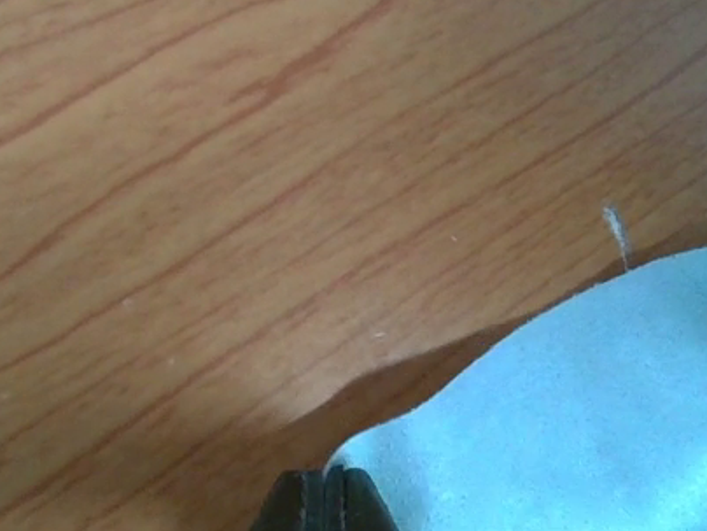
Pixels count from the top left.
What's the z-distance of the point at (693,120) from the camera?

~12.5 cm

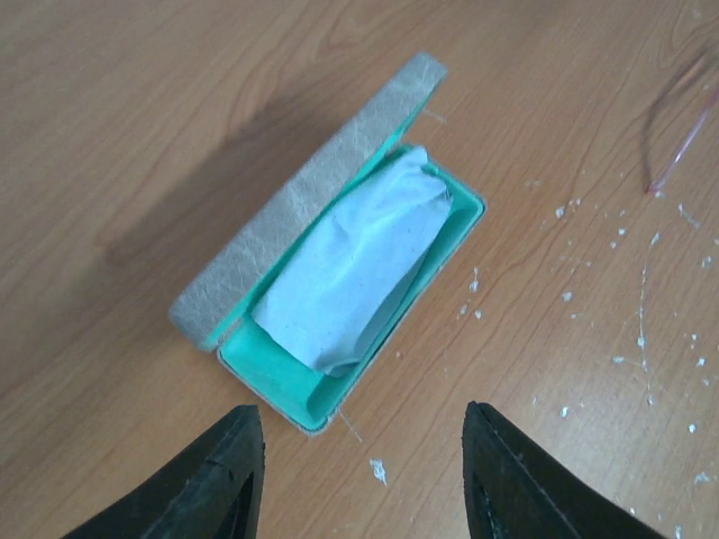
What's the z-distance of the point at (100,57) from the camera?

~26.2 cm

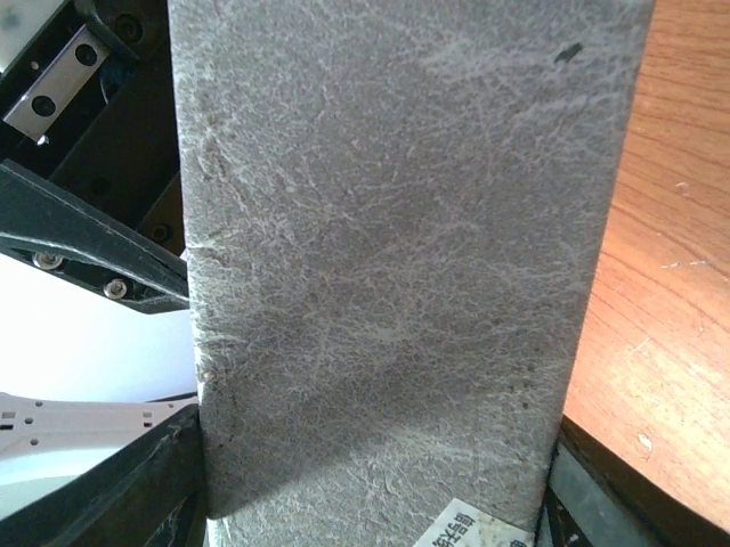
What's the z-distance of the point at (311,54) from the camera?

~6.5 cm

